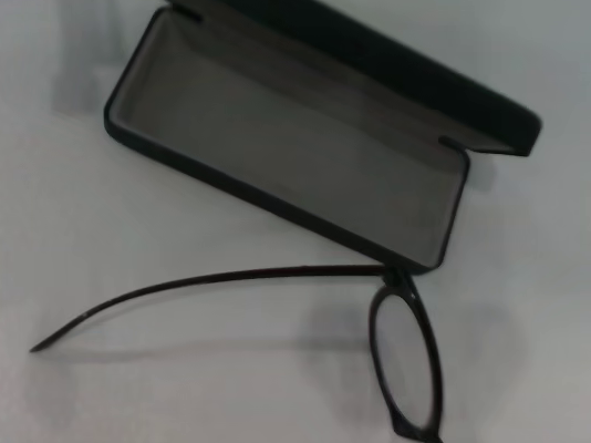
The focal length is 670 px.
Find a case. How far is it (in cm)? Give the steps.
Pixel: (250, 89)
Edge pixels: (143, 36), (464, 182)
Apparent size = √((464 − 143)² + (182 − 36)²) = 353 px
True size ≈ 17.9 cm
Distance from the camera = focal length × true size / apparent size = 670 × 17.9 / 353 = 34.0 cm
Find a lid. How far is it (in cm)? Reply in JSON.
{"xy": [485, 122], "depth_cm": 28.0}
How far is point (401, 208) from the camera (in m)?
0.344
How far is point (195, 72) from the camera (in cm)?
32.8
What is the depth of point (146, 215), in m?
0.308
